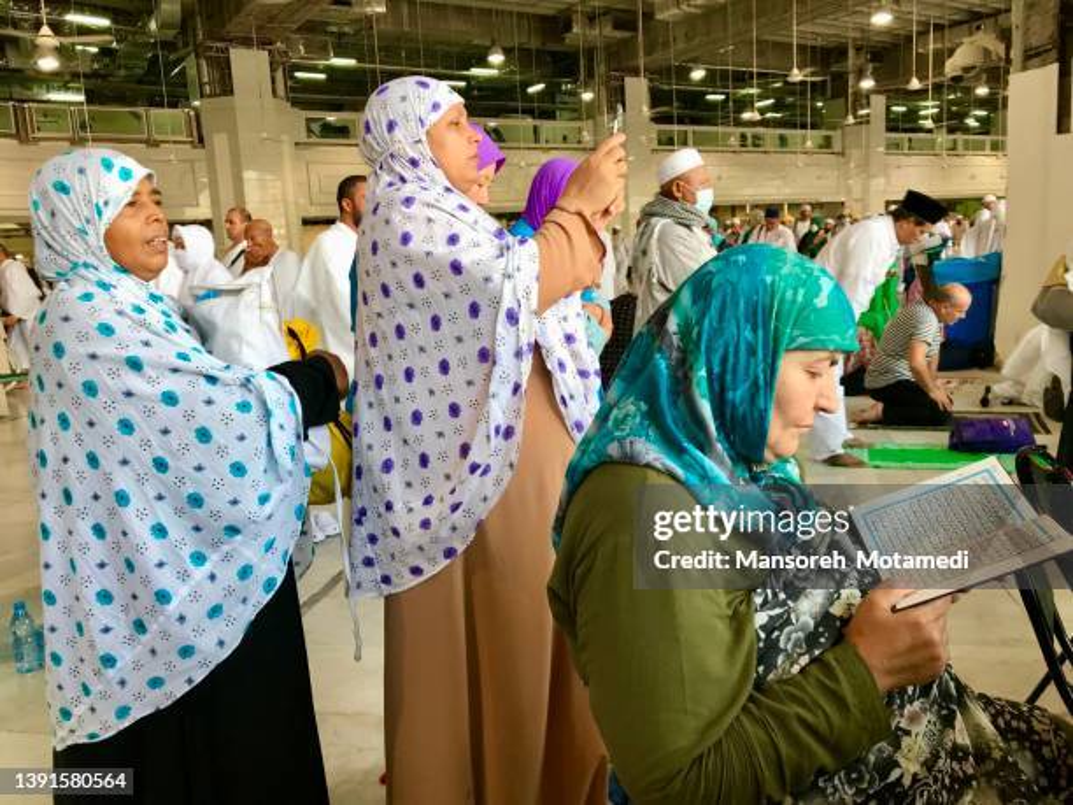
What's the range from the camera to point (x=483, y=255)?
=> approx. 216.8 cm
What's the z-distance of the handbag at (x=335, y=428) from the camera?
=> approx. 264.3 cm
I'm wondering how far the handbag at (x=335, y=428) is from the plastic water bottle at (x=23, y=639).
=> approx. 127.7 cm
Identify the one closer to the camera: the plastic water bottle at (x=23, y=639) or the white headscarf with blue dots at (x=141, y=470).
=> the white headscarf with blue dots
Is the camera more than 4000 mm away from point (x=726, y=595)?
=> no
